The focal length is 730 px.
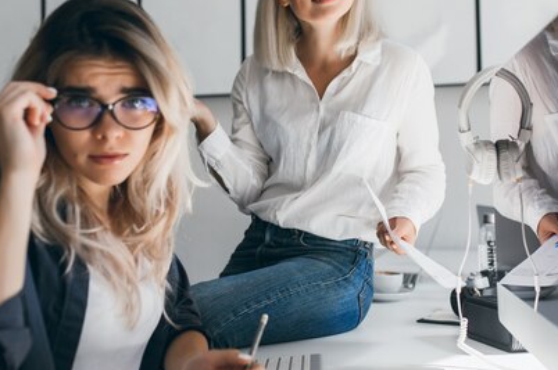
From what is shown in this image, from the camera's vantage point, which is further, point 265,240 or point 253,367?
point 265,240

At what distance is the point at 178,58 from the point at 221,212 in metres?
2.17

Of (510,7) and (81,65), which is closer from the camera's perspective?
(81,65)

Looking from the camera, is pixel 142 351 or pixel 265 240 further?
pixel 265 240

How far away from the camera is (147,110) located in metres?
0.93

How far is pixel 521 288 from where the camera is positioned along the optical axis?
959 millimetres

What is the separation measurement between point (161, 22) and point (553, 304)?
103 inches

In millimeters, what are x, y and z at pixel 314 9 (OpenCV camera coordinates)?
(78, -392, 1619)

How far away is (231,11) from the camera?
307cm

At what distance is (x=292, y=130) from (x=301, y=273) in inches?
16.8

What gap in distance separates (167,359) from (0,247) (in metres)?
0.34

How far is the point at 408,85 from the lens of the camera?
5.43 feet

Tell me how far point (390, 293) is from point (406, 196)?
0.24m

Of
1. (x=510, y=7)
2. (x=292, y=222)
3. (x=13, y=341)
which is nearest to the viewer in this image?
(x=13, y=341)

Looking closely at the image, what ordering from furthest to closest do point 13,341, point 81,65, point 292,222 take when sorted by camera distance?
point 292,222 > point 81,65 > point 13,341

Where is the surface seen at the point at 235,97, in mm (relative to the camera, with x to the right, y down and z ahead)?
(-110, -219, 1823)

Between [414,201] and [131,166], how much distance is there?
75 centimetres

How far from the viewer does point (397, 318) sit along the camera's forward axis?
1397 mm

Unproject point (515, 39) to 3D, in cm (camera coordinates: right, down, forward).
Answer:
(90, -56, 282)

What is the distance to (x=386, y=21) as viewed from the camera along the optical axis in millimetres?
2936

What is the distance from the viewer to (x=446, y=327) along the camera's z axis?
50.5 inches

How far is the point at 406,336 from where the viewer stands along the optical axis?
1.23m

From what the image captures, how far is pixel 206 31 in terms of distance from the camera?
3096mm
